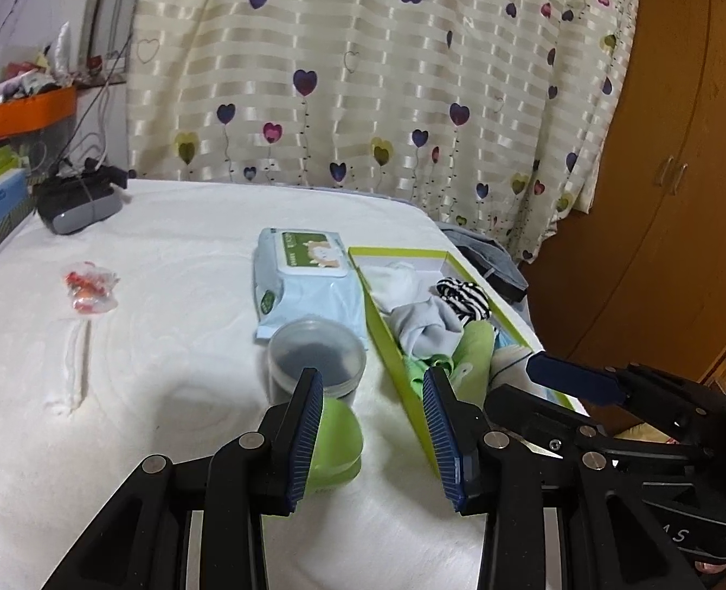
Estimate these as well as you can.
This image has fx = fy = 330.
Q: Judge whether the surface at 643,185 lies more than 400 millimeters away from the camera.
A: yes
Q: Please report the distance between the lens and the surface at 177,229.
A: approx. 413 millimeters
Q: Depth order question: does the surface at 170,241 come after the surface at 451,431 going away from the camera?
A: yes
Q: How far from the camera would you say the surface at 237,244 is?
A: approx. 417 millimeters
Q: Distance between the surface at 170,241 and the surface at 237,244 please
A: approx. 95 millimeters
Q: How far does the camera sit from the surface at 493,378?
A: approx. 263 millimeters
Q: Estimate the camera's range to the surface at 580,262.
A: approx. 928 millimeters
